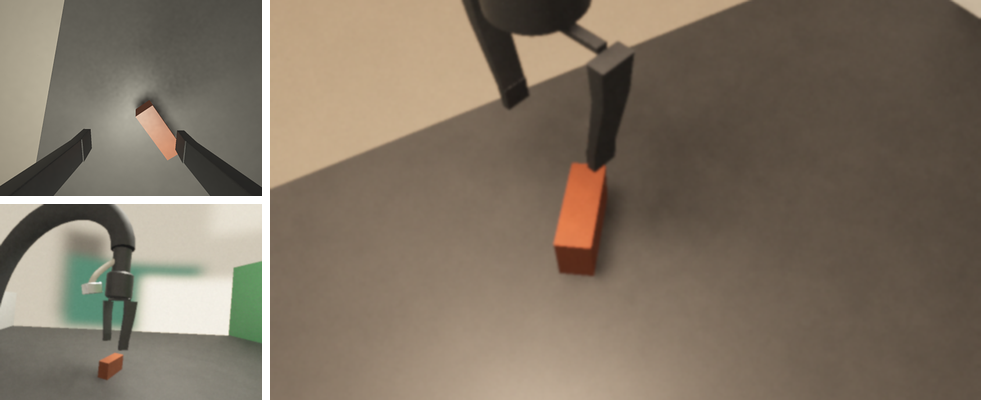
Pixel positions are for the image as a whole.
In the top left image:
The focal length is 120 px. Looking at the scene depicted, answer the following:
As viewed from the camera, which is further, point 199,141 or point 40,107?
point 40,107

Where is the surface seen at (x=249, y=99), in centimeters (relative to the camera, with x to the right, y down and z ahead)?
(19.8, 0.2, 19.9)

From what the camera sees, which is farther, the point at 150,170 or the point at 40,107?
the point at 40,107

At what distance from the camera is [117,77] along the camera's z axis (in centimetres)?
20.3

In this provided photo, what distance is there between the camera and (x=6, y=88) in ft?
3.728

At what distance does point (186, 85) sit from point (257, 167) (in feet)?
0.687

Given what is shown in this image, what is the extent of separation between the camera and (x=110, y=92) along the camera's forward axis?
0.208 metres

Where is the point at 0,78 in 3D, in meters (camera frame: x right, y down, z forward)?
(-1.163, -0.178, 1.122)

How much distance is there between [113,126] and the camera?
0.717 ft

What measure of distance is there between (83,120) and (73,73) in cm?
8.2

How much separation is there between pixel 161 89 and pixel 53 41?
118.7 centimetres

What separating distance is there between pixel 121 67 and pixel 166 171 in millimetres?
211

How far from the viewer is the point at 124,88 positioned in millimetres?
206

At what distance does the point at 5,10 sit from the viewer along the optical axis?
1025 mm

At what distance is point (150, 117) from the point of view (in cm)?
16.9

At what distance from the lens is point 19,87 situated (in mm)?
1129

